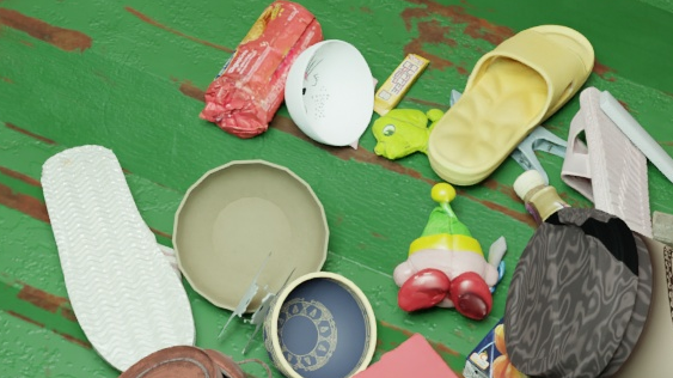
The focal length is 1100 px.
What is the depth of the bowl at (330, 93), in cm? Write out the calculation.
Opposite edges: (330, 39), (330, 146)
Physical size ≈ 11.7 cm
Size in the image = 146 − 39 = 107 px
Depth = focal length × physical size ÷ size in the image = 1100 × 11.7 ÷ 107 = 120.3 cm
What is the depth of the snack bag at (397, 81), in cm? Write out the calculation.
Opposite edges: (422, 56), (374, 112)
Physical size ≈ 8.5 cm
Size in the image = √((422 − 374)² + (112 − 56)²) = 74 px
Depth = focal length × physical size ÷ size in the image = 1100 × 8.5 ÷ 74 = 126.4 cm
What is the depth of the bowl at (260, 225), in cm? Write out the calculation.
Opposite edges: (171, 234), (329, 234)
Physical size ≈ 15.9 cm
Size in the image = 329 − 171 = 158 px
Depth = focal length × physical size ÷ size in the image = 1100 × 15.9 ÷ 158 = 110.7 cm
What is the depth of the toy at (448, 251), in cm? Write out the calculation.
Opposite edges: (445, 181), (445, 307)
Physical size ≈ 12.9 cm
Size in the image = 307 − 181 = 126 px
Depth = focal length × physical size ÷ size in the image = 1100 × 12.9 ÷ 126 = 112.6 cm
